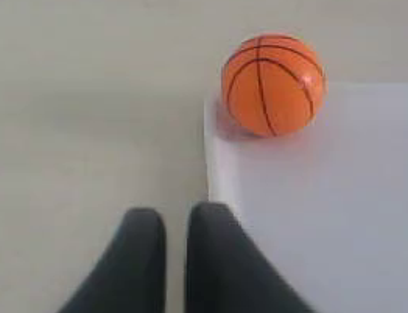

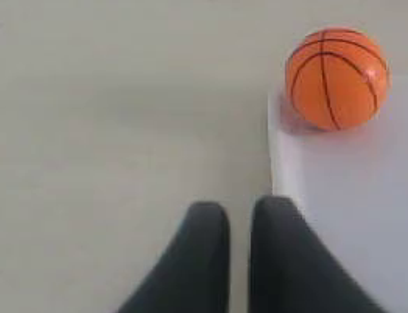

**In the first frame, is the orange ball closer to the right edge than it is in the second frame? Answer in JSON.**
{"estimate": "no"}

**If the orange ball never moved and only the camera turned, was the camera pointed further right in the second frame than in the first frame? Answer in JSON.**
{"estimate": "no"}

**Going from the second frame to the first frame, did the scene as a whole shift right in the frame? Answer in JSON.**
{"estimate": "no"}

